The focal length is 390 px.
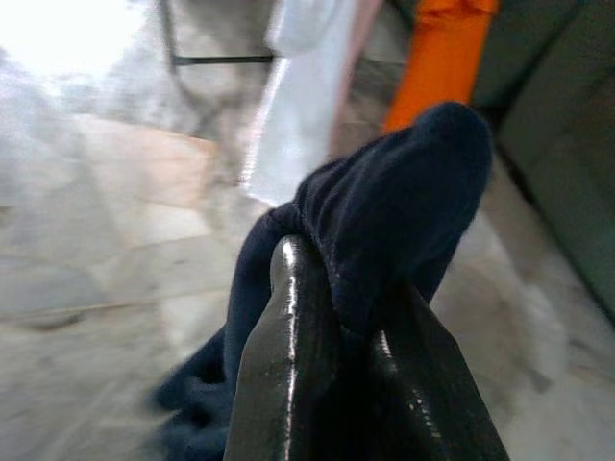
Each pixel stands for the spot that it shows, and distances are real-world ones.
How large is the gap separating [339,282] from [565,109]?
1.087m

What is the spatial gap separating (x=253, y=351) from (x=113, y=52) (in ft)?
3.953

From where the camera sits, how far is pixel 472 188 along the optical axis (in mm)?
68

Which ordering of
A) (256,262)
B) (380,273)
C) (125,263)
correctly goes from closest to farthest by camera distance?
1. (380,273)
2. (256,262)
3. (125,263)

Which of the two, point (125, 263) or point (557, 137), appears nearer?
point (125, 263)

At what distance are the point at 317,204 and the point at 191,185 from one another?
84.0 centimetres

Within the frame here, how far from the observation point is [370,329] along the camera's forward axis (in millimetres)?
61

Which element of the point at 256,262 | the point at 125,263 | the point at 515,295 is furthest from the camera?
the point at 515,295

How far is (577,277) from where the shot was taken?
99.2cm

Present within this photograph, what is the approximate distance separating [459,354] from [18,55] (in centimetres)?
124.5

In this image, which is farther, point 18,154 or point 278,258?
point 18,154

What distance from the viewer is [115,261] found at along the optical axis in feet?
2.514

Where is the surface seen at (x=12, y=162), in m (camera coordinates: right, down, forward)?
(-0.636, -0.141, 0.820)

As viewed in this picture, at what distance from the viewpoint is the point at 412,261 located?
67 mm

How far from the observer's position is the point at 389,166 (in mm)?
65

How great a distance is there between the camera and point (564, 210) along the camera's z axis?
955mm

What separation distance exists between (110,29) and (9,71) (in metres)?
0.289

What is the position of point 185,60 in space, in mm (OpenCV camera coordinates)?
(-326, -445, 1013)

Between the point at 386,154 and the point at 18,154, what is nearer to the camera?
the point at 386,154

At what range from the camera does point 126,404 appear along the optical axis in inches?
24.59

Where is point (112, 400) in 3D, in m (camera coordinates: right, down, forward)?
(-0.320, 0.280, 0.623)

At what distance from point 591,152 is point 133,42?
3.926 ft

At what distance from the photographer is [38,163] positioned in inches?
32.66
